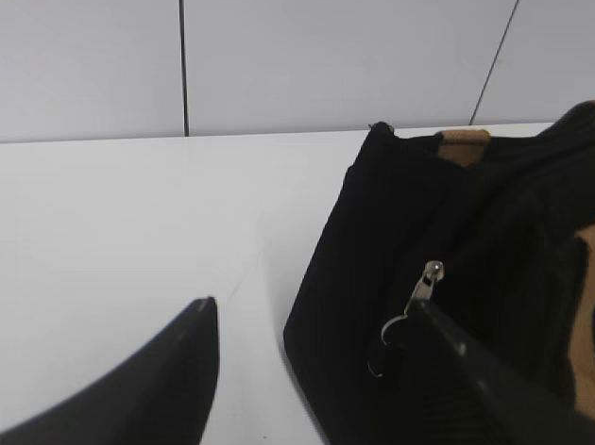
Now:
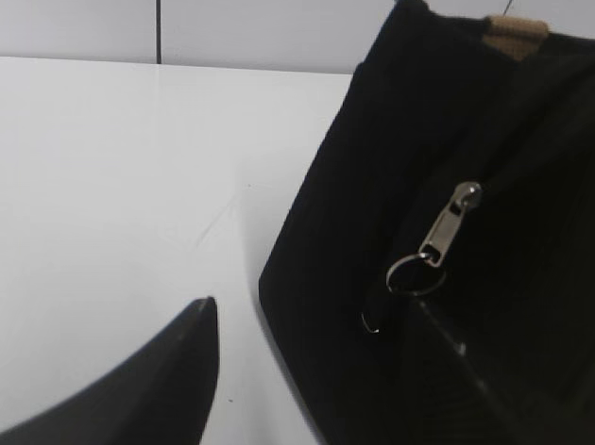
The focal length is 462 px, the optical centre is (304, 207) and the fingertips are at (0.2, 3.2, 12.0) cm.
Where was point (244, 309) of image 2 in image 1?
[272, 357]
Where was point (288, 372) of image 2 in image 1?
[313, 414]
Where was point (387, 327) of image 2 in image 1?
[387, 373]
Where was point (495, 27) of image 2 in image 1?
[447, 139]
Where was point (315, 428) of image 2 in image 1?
out of view
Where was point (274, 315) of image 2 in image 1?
[298, 363]
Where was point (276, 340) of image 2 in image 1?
[300, 385]
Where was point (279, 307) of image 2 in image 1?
[301, 357]
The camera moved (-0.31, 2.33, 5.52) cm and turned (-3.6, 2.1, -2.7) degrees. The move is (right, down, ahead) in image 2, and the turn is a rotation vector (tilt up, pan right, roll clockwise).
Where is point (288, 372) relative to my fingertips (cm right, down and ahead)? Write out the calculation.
Match in image 1: (313, 414)
Lens distortion: small
Corrected for the turn = (313, 414) rotated by (3.6, -2.1, 2.7) degrees = (287, 380)
Parallax in y = 380 - 372 = 8 px, too small to triangulate
Depth ≈ 25.2 cm
Right of the camera = (x - centre x) × depth / focal length = (288 - 304) × 25.2 / 462 = -0.9 cm
Down from the camera = (y - centre y) × depth / focal length = (372 - 207) × 25.2 / 462 = 9.0 cm
Offset = (right, down, depth) - fingertips = (-0.9, 9.0, 25.2) - (0.2, 3.2, 12.0) = (-1.1, 5.8, 13.2) cm
Between the fingers? no
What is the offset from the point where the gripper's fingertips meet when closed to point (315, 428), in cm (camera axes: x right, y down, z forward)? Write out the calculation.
Match in image 1: out of view, so can't triangulate
Depth ≈ 23.3 cm
Right of the camera ≈ 0.6 cm
Down from the camera ≈ 11.0 cm
Offset = (right, down, depth) - fingertips = (0.6, 11.0, 23.3) - (0.2, 3.2, 12.0) = (0.4, 7.8, 11.3) cm
Between the fingers? no
